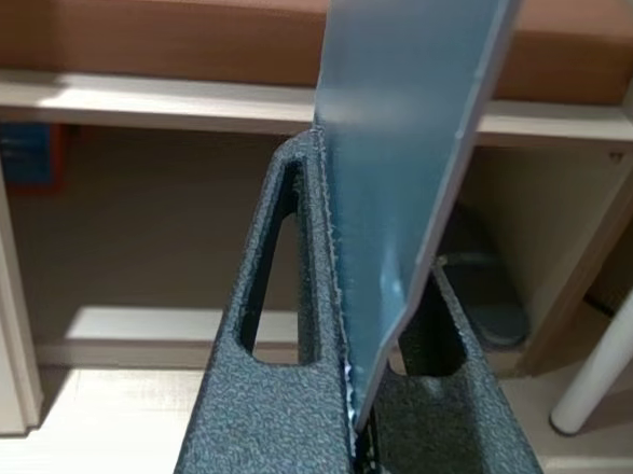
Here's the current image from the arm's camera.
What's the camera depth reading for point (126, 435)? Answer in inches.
33.6 inches
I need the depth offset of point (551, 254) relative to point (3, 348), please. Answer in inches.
7.9 inches
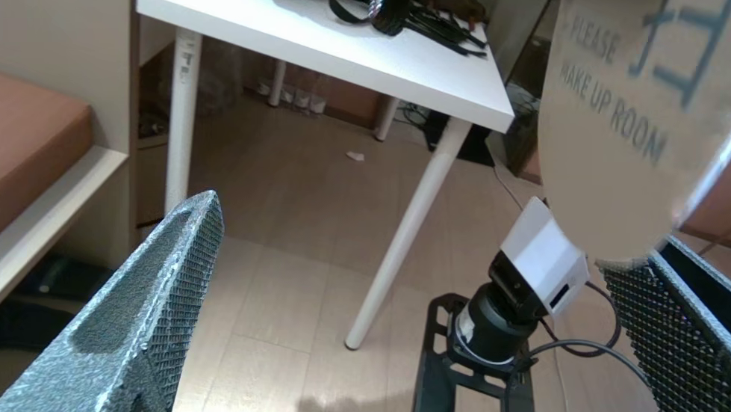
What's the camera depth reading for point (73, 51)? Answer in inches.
29.6 inches
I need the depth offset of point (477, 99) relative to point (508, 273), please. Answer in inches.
8.0 inches
